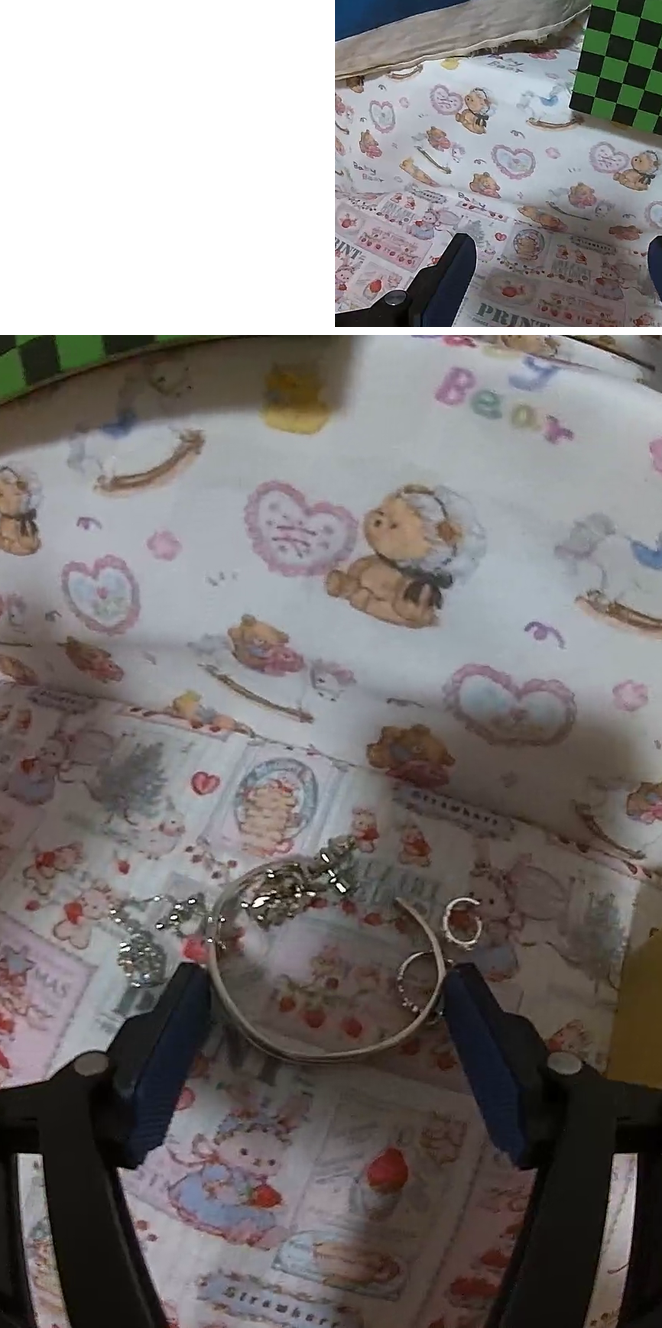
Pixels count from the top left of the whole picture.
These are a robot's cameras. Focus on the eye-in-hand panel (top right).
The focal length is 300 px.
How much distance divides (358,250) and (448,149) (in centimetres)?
12.9

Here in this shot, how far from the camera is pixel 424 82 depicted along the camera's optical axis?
9.00 inches

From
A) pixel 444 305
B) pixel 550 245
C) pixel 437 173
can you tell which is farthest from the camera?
pixel 437 173

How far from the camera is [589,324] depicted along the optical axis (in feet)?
0.647

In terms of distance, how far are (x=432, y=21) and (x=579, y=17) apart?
128mm

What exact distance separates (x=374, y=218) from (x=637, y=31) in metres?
0.273

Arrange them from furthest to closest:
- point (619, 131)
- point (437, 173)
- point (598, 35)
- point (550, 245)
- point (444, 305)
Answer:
point (437, 173) → point (550, 245) → point (619, 131) → point (598, 35) → point (444, 305)

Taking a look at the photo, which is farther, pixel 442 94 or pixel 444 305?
pixel 442 94

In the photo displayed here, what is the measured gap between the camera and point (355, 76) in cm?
25.6

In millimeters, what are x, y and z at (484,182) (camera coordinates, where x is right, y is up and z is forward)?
(-12, -16, 263)

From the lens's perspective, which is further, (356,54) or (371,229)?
(371,229)

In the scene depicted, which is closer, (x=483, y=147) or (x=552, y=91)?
(x=552, y=91)

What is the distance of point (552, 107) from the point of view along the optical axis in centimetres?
20.0

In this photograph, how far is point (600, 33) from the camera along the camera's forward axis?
0.456ft

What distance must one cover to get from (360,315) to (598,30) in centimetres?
16.3

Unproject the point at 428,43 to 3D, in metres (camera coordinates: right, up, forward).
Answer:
(-0.057, 0.090, 0.211)

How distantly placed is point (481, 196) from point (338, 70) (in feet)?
0.591

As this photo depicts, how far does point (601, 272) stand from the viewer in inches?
9.33

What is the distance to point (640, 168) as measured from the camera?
198 millimetres

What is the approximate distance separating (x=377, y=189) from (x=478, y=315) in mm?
197

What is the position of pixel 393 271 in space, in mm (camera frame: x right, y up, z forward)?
(-94, -91, 233)

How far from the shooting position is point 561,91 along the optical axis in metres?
0.197

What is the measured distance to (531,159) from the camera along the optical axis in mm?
230
